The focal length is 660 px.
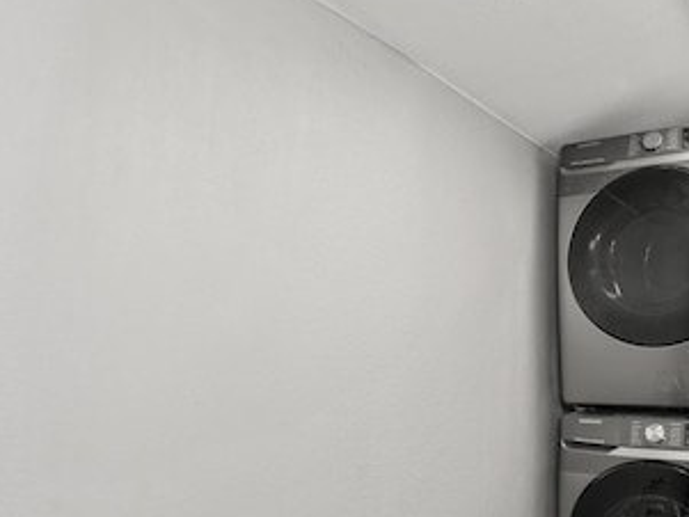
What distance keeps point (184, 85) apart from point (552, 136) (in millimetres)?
1600

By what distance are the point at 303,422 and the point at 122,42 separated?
30.2 inches

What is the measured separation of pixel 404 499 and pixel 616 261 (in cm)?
120

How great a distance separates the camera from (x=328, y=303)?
1.49m

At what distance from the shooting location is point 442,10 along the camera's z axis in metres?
1.61

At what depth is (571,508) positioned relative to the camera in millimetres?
2172

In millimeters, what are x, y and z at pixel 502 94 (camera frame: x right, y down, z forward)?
(499, -500, 2077)

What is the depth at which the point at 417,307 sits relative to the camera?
178 cm

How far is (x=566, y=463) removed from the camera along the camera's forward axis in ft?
7.25

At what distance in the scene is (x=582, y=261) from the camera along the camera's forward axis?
2.31 meters

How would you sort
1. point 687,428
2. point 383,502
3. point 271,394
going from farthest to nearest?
point 687,428 → point 383,502 → point 271,394

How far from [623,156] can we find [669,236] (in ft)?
1.07

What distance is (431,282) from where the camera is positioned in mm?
1845

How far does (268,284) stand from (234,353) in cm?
16

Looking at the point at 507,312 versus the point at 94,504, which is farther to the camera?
the point at 507,312

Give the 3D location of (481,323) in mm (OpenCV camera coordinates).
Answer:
(443, 210, 2057)

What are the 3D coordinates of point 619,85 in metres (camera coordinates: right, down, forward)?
(0.86, -0.54, 2.05)

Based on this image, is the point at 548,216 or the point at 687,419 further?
the point at 548,216

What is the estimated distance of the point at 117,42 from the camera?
1.16 metres

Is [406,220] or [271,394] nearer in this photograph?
[271,394]

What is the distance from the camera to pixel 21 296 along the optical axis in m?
0.99

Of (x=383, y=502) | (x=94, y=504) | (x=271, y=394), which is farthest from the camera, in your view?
(x=383, y=502)

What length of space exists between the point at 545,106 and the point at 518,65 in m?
0.34
